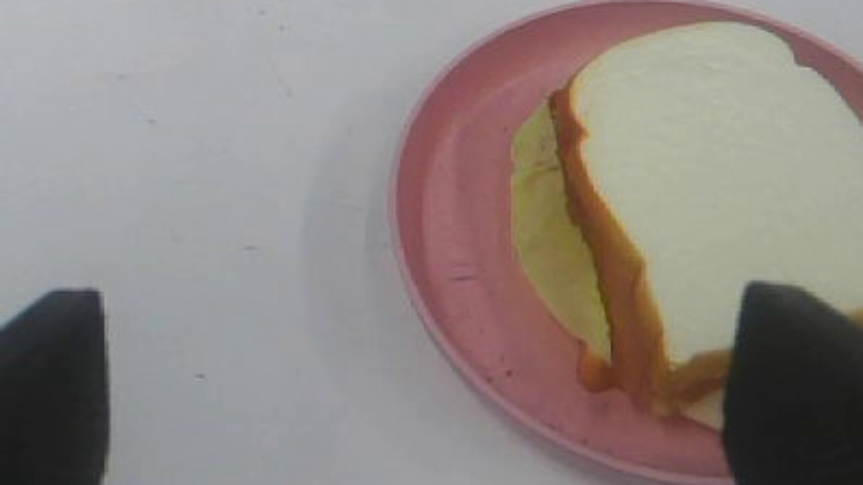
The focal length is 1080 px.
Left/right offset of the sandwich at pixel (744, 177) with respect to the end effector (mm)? right 119
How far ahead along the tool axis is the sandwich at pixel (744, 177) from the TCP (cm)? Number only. 23.8
